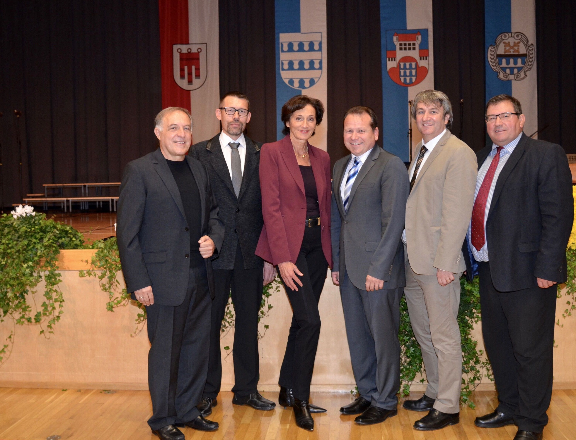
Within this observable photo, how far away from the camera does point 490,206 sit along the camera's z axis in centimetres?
255

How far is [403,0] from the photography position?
9.82m

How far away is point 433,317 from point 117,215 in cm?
169

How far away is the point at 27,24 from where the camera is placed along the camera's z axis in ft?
37.2

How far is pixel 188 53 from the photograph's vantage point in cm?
1041

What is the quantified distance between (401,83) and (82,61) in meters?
6.94

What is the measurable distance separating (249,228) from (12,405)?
1812 mm

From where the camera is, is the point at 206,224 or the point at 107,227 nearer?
the point at 206,224

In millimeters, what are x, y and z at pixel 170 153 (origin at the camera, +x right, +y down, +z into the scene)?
(-609, -344, 2624)

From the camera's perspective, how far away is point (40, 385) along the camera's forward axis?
132 inches

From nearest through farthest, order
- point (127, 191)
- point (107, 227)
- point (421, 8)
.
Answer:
point (127, 191), point (107, 227), point (421, 8)

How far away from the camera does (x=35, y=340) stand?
3340mm

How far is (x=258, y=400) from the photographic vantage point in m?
2.99

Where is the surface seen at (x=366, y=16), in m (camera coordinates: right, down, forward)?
(1.56, -4.07, 10.13)

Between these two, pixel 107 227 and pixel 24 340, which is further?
pixel 107 227

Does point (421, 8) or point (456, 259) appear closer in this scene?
point (456, 259)

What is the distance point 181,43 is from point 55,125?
3.56m

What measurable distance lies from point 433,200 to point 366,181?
35 cm

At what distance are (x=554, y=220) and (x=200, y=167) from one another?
5.88ft

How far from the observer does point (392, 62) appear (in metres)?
9.95

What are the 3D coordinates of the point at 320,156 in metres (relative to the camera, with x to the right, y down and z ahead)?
(0.18, -0.36, 2.89)

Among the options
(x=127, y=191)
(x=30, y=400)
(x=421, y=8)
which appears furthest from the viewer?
(x=421, y=8)

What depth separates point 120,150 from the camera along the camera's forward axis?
11.2 meters
